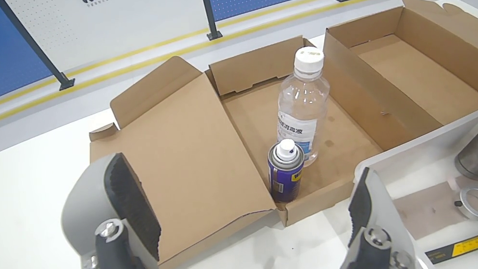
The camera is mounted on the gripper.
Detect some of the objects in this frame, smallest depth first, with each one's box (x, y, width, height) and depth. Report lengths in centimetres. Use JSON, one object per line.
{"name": "clear plastic bottle", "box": [277, 47, 53, 119], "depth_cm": 26.3}
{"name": "blue spray can", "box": [268, 139, 36, 64], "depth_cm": 26.4}
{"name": "cardboard box", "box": [209, 37, 231, 188], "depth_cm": 38.6}

